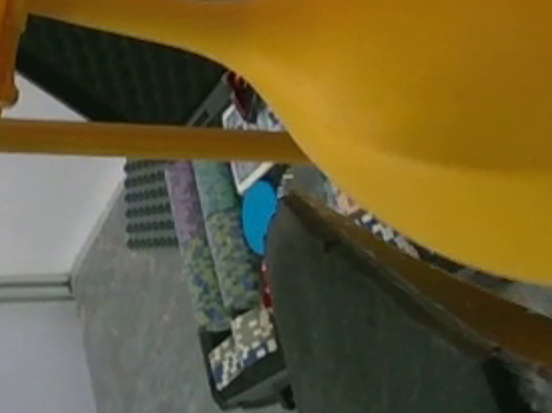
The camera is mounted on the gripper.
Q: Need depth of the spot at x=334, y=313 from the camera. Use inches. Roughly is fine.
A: 5 inches
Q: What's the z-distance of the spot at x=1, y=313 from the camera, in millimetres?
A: 1153 millimetres
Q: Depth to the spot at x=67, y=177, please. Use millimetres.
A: 994 millimetres
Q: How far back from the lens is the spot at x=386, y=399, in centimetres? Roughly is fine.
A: 11 centimetres
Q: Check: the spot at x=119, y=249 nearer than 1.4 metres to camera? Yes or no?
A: Yes
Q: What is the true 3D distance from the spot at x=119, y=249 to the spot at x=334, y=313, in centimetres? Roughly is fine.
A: 90 centimetres
